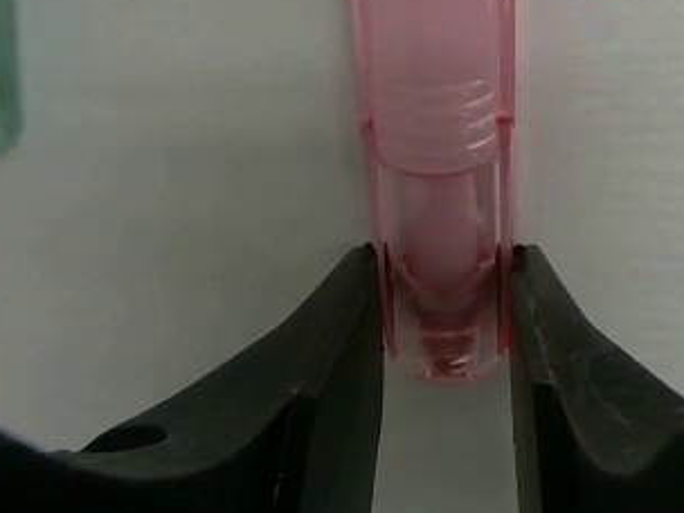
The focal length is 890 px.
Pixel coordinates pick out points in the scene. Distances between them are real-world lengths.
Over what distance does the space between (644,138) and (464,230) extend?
0.033 meters

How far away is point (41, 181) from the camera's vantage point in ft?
0.543

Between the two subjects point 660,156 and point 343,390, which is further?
point 660,156

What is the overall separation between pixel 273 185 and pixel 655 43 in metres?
0.069

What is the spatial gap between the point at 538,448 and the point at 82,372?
0.121 meters

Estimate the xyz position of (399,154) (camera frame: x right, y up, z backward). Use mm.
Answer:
(9, 16, -140)

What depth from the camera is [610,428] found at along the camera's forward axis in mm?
74

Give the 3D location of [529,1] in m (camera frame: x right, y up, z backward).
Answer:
(0.030, 0.041, -0.138)

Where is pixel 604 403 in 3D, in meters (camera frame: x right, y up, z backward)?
(0.024, -0.014, -0.081)

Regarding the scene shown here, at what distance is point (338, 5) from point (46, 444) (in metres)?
0.098

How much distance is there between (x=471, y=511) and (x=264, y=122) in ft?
0.257

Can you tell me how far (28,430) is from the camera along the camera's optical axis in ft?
0.588

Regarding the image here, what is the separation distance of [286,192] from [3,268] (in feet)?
0.180

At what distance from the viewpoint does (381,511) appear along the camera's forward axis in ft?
0.550

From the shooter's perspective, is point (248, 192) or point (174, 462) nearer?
point (174, 462)

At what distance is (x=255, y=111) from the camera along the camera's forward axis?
153mm

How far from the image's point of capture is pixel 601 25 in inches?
5.39

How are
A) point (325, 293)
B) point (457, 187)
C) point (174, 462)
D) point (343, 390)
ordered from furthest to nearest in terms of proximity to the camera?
1. point (457, 187)
2. point (325, 293)
3. point (343, 390)
4. point (174, 462)

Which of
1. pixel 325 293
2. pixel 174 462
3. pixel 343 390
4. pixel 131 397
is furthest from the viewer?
pixel 131 397

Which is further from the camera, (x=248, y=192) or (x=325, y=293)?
(x=248, y=192)

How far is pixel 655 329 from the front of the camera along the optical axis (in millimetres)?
148

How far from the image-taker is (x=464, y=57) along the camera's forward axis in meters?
0.135

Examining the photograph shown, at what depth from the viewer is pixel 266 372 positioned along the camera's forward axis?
9.5 cm
